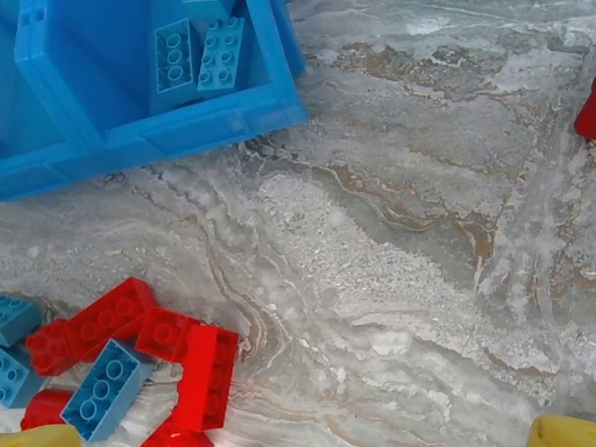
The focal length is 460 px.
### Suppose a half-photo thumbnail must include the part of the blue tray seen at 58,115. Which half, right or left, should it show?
Left.

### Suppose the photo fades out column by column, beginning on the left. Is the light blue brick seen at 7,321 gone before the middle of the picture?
Yes.

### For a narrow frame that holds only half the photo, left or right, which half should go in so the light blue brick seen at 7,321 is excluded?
Right.

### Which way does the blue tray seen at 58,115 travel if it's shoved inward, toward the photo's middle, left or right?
Right.

